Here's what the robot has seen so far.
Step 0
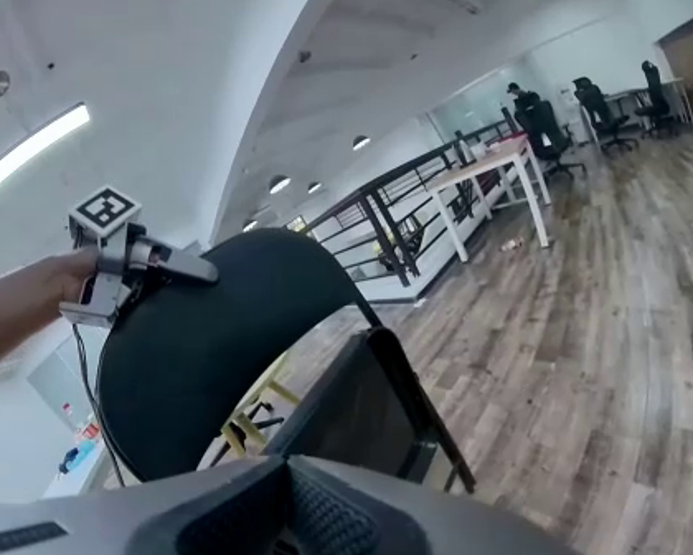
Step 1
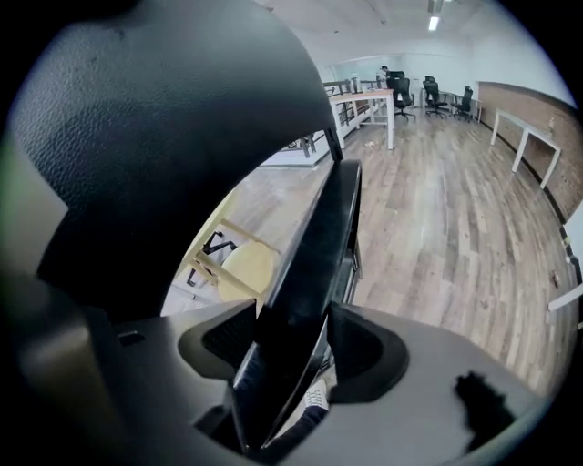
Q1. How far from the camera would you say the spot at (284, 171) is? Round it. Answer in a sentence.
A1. Seen from the camera, the spot at (284, 171) lies at a depth of 186 cm.

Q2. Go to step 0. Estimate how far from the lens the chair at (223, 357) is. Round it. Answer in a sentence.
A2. The distance from the camera to the chair at (223, 357) is 27 cm.

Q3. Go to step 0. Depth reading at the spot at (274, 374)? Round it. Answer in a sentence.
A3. The spot at (274, 374) sits 52 cm from the camera.

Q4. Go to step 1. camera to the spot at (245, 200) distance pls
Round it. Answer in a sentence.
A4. From where the picture was taken, the spot at (245, 200) is about 174 cm away.

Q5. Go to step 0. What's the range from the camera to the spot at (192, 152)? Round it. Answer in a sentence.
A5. The camera depth at the spot at (192, 152) is 331 cm.

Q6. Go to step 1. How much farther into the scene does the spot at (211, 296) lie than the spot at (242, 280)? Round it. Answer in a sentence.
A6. Relative to the spot at (242, 280), the spot at (211, 296) is further back by 36 cm.

